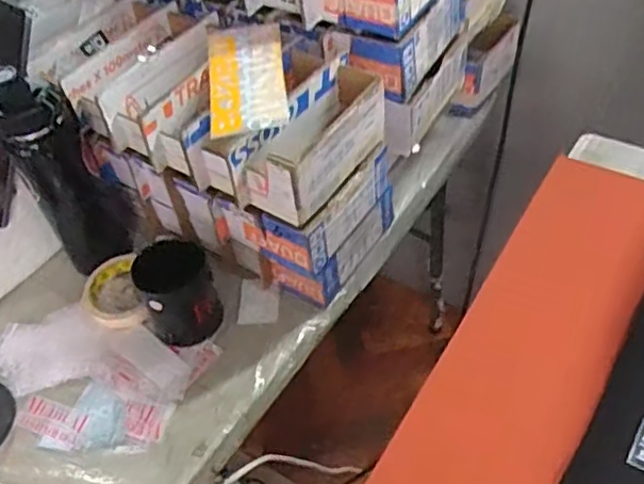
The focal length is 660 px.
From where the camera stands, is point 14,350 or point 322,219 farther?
point 14,350

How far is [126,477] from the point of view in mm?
671

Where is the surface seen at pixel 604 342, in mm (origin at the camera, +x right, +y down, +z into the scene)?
(224, 80, 525)

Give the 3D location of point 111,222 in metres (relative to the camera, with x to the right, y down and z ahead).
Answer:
(-0.268, -0.025, 0.841)

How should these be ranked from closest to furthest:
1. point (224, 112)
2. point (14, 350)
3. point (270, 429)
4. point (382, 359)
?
point (224, 112)
point (14, 350)
point (270, 429)
point (382, 359)

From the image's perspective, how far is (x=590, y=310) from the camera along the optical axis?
53.7 centimetres

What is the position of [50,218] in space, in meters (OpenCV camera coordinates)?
(-0.335, -0.030, 0.816)

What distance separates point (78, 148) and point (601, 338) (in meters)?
0.560

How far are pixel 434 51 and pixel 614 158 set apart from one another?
0.770 ft

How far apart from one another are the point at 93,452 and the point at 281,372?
21.4 centimetres

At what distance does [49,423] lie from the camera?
0.723 metres

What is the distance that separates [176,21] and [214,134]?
259mm

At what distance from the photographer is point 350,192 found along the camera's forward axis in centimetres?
68.3

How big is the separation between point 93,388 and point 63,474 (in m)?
0.096

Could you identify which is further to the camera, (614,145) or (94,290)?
(94,290)

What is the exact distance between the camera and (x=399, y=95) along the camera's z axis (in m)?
0.741

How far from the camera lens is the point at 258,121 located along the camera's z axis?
23.96 inches

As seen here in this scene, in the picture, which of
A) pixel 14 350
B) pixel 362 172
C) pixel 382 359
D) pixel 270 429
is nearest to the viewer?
pixel 362 172

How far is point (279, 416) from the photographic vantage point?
1490mm

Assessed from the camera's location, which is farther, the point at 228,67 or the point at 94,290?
the point at 94,290

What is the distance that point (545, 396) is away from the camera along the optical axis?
1.615ft

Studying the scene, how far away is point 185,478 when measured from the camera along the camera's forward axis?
664 mm

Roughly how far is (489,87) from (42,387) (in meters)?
0.717
